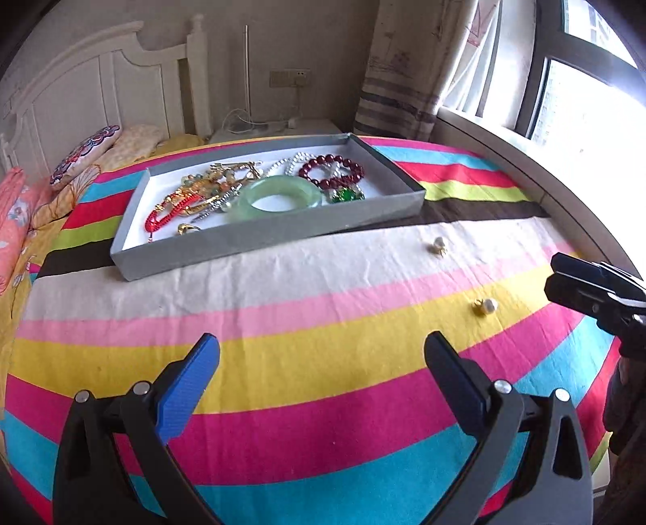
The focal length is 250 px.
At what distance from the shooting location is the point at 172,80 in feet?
2.20

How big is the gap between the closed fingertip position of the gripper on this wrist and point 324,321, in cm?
2.8

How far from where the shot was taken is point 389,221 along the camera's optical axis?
0.23m

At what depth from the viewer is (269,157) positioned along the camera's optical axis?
0.990ft

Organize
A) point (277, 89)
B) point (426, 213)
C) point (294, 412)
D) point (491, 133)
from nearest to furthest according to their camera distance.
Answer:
point (294, 412) → point (426, 213) → point (491, 133) → point (277, 89)

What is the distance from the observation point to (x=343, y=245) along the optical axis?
0.21 m

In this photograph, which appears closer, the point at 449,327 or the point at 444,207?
the point at 449,327

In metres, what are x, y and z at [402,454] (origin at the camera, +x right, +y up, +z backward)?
(0.044, -0.103, -0.102)

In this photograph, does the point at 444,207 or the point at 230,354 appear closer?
the point at 230,354

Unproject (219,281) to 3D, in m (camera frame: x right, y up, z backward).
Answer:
(-0.077, -0.011, -0.175)

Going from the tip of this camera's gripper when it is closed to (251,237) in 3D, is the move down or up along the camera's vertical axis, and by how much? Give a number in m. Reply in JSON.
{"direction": "up", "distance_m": 0.057}

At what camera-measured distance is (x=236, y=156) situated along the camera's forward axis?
0.29 meters

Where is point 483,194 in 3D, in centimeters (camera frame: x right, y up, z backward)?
(24.6, 10.9, -31.0)

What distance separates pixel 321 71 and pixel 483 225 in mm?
1011

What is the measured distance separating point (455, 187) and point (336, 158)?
171 millimetres

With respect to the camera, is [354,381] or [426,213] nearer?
[354,381]

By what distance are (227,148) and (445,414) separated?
1.151 feet

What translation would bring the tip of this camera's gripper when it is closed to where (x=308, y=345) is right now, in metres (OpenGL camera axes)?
(-0.008, -0.014, -0.016)

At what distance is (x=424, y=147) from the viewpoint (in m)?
0.42

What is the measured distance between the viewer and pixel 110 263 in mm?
177

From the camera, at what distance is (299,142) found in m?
0.31

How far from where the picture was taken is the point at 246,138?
0.78m

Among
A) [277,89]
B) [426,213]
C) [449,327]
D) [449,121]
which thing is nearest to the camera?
[449,327]

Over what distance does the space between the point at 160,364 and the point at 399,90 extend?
3.033ft

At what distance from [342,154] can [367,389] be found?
0.31 m

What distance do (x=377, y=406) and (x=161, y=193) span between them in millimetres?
307

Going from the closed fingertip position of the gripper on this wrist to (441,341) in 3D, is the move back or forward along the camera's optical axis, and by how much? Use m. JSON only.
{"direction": "back", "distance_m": 0.034}
